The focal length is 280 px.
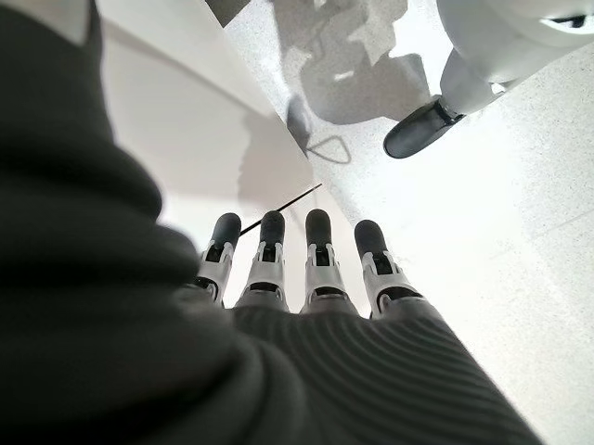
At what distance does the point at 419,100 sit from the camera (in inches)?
19.34

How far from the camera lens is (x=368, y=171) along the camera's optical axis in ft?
1.806

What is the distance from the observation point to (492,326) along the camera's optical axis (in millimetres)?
540

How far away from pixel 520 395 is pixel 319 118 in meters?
0.694

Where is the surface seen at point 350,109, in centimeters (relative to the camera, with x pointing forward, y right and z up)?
(53.5, 15.0, 22.3)

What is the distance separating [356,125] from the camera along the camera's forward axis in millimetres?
538

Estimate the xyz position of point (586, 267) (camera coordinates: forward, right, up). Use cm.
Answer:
(46.5, 54.5, -7.5)

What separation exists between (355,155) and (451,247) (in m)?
0.257

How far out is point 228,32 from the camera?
57.9 centimetres

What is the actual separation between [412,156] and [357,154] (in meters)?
0.099

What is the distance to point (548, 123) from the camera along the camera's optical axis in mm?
443

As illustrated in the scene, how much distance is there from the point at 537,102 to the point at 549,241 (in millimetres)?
238

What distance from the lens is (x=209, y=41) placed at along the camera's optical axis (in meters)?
0.442

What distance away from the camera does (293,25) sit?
0.531m

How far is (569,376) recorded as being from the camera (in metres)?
0.507

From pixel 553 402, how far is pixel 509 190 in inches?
17.32

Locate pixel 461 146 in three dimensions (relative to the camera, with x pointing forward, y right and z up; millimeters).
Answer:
(491, 337, 140)

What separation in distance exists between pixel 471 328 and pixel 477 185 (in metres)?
0.287
